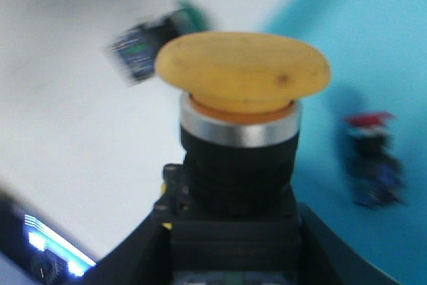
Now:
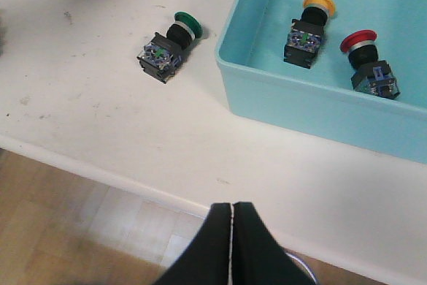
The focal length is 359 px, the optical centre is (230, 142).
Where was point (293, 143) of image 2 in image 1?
hidden
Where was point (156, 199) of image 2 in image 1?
[76, 236]
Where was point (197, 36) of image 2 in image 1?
hidden
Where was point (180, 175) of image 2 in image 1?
[112, 216]
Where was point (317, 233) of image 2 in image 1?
out of view
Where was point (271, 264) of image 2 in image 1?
on the gripper
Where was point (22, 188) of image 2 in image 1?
out of view
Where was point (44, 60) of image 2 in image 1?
out of view
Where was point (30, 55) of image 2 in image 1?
out of view
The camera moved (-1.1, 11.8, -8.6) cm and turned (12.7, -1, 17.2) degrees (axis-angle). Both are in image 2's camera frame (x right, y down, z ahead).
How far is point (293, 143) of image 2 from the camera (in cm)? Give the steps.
In image 1: hidden, so can't triangulate
Estimated depth ≈ 37.8 cm
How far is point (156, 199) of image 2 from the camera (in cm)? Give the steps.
In image 1: (76, 236)
Lens distortion: small
With the camera's turn undone = (76, 236) rotated by (-12.7, 1, -17.2) degrees = (118, 372)
Disparity in y = 372 - 199 = 173 px
Pixels from centre = 372 - 142 = 230 px
Depth = (focal length × move down - pixels from centre × move ahead) / disparity = (359 × 11.8 - 230 × (-8.6)) / 173 = (4236.2 - (-1978)) / 173 = 6214.2 / 173 = 35.9 cm
